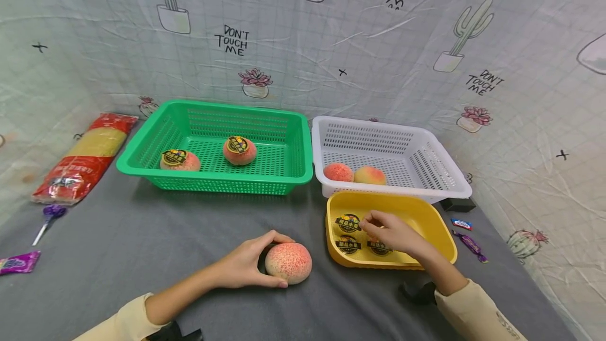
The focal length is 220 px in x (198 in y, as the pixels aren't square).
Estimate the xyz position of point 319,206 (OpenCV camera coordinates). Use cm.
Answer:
(3.2, 8.7, 51.3)

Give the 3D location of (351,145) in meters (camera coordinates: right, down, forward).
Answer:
(0.133, -0.087, 0.646)

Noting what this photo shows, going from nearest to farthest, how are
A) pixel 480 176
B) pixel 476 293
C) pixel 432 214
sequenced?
pixel 476 293
pixel 432 214
pixel 480 176

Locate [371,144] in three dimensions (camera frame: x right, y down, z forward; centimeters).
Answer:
(19.4, -9.1, 65.7)

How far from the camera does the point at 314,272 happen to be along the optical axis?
403mm

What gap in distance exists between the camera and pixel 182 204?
45.9cm

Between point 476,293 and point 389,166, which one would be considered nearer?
point 476,293

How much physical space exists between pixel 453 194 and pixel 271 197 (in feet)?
1.322

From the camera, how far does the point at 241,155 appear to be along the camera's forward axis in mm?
513

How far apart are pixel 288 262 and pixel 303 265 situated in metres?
0.025

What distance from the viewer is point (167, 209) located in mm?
447

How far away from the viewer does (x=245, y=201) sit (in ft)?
1.606

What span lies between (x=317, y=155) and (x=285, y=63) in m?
0.259

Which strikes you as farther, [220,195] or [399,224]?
[220,195]

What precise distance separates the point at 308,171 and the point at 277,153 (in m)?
0.197

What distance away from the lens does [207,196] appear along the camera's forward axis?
483 millimetres

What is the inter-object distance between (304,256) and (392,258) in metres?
0.201

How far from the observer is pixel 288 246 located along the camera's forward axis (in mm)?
364

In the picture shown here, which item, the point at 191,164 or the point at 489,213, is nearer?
the point at 191,164

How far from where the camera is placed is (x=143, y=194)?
1.519 ft

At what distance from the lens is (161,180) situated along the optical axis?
43.4cm

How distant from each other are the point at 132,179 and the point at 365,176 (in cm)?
51.5

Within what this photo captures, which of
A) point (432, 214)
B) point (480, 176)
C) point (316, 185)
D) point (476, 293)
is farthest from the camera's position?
point (480, 176)
